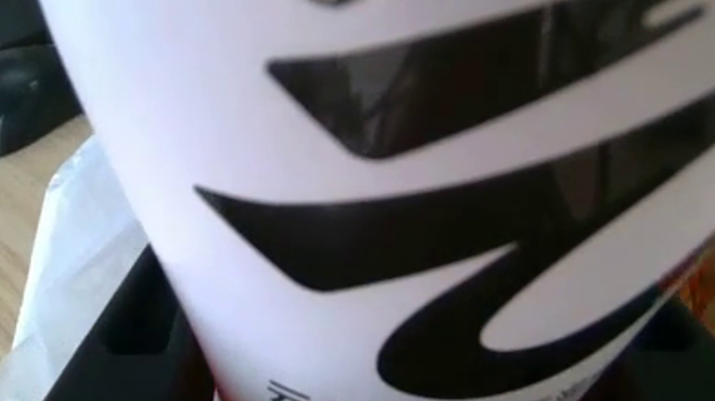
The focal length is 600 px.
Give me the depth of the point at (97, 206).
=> Approximately 0.154 m
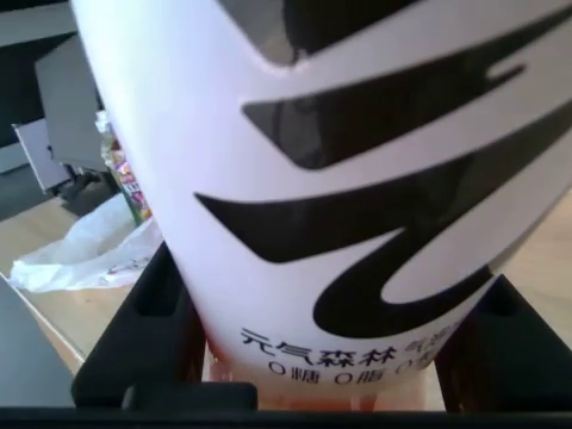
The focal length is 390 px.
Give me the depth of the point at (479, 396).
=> Approximately 0.074 m
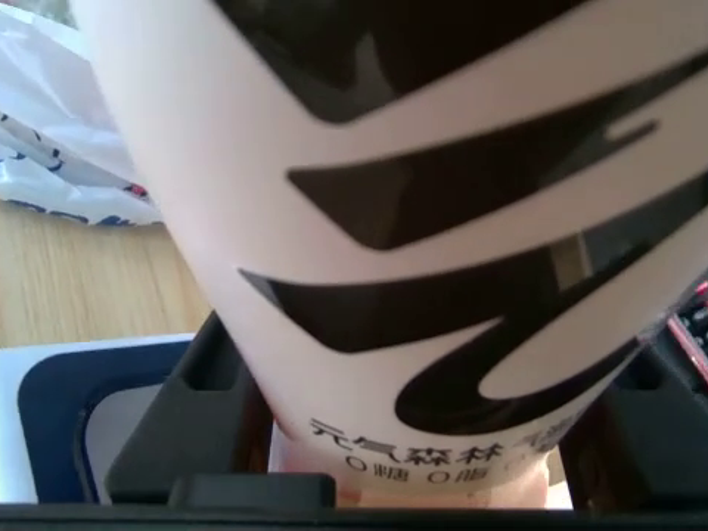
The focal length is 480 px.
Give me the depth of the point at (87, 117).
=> Approximately 0.205 m
